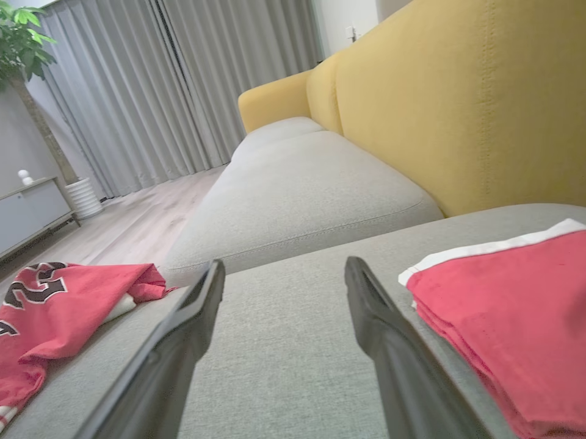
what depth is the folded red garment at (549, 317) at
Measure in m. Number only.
0.164
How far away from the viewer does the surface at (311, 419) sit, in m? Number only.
0.175
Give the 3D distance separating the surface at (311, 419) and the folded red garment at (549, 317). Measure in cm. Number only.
14.9
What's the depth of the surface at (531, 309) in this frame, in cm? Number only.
17.2
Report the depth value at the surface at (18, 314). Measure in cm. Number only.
30.6
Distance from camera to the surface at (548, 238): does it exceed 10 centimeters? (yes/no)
Yes.
